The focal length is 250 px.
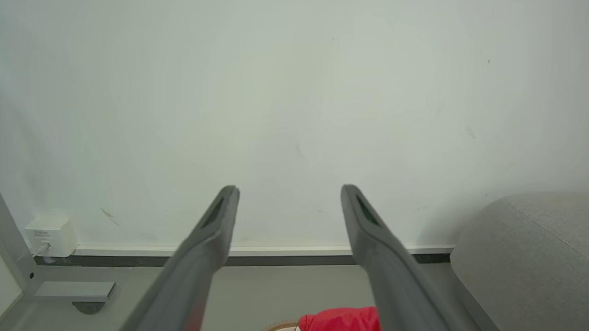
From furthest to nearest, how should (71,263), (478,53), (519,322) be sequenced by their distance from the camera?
(71,263) > (478,53) > (519,322)

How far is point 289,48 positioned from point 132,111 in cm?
35.5

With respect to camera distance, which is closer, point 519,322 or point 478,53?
point 519,322

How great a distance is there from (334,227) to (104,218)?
2.030 ft

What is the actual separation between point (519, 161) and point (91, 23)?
1060mm

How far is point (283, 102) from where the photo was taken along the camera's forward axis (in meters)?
0.555

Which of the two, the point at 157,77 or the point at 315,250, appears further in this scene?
the point at 315,250

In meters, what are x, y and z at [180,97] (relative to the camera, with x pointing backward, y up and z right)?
(-0.523, 0.144, -0.239)

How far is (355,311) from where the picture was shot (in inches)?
18.24

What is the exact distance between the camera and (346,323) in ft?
1.480

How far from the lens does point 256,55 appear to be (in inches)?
20.03

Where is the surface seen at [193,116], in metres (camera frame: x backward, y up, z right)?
(-0.543, 0.108, -0.221)

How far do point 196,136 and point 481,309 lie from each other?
768mm

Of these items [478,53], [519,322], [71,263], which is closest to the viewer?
[519,322]

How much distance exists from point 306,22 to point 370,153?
32.8cm

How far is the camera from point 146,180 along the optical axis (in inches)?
23.28

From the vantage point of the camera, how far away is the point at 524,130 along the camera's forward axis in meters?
0.659

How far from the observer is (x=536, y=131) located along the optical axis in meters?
0.665

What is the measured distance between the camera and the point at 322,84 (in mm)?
549

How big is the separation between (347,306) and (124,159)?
663mm

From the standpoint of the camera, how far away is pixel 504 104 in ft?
2.035

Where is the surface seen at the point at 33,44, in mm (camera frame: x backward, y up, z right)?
(-445, 234, -504)
